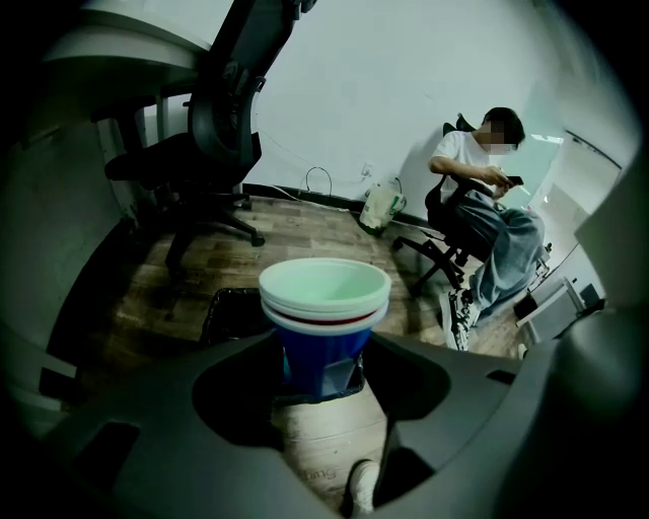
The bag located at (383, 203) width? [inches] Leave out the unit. 9
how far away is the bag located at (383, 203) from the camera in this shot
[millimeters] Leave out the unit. 953
